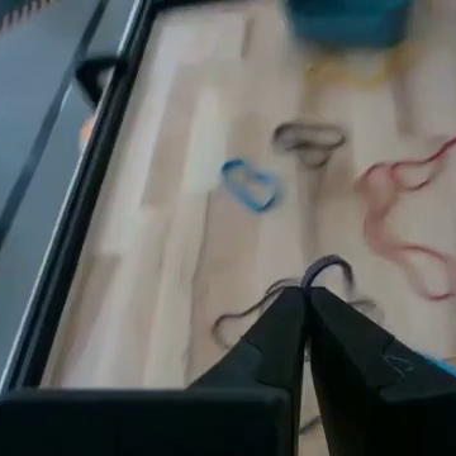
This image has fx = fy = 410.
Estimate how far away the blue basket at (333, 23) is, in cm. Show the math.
Actual span: about 12.6 cm
Edges: (291, 23), (407, 23)
Span in the image = 407 - 291 = 116 px
Depth = focal length * actual span / span in the image = 410 * 12.6 / 116 = 44.5 cm
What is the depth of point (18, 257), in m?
1.536
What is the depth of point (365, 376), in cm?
6.2
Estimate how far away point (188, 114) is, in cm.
47.6
